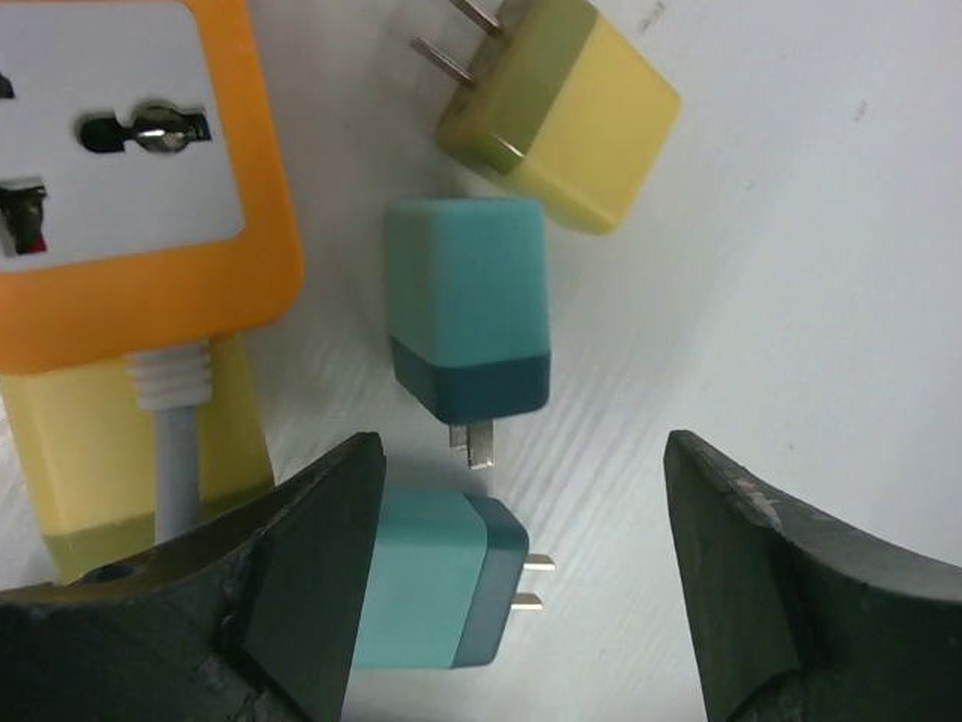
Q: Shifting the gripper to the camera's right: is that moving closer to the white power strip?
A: no
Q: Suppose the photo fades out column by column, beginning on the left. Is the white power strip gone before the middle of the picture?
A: yes
